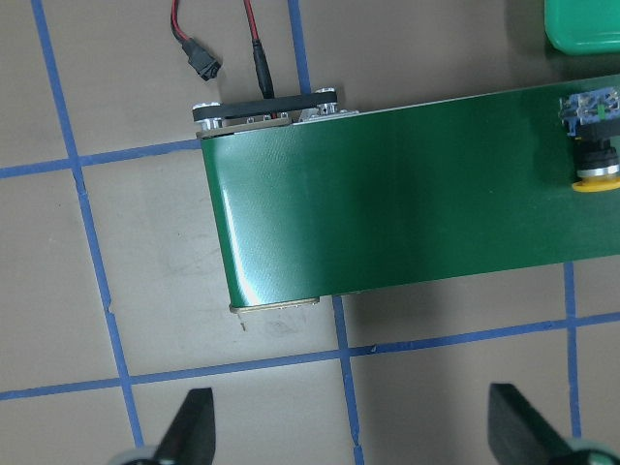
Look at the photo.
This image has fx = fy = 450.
What is the depth value of the spot at [254, 260]?
The spot at [254, 260] has a depth from the camera of 39.0 cm.
The spot at [462, 320] — depth?
The distance between the lens and the spot at [462, 320] is 47.2 cm.
Looking at this photo, what's the depth of the spot at [131, 43]?
The distance between the camera and the spot at [131, 43] comes out to 42.7 cm.
